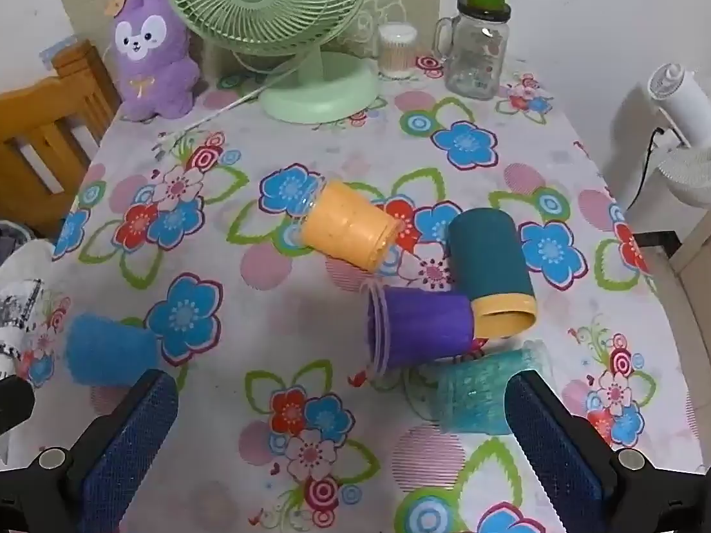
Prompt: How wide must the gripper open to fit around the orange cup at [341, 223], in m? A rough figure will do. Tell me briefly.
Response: Measured across, the orange cup at [341, 223] comes to 0.08 m.

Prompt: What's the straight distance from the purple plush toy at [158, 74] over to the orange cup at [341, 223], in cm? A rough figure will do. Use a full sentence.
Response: Between the purple plush toy at [158, 74] and the orange cup at [341, 223], the distance is 38 cm.

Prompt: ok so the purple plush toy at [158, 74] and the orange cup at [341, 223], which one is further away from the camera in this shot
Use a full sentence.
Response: Looking at the purple plush toy at [158, 74] and the orange cup at [341, 223], the one further back is the purple plush toy.

